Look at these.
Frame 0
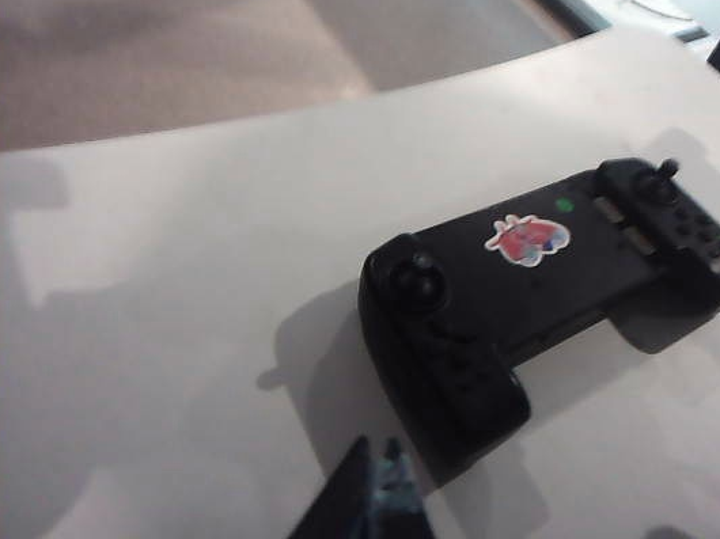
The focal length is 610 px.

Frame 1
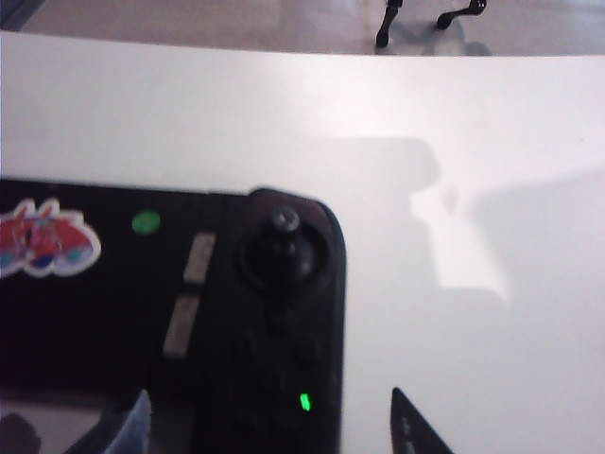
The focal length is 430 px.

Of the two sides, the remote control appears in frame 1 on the left.
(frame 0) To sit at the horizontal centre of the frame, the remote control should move left.
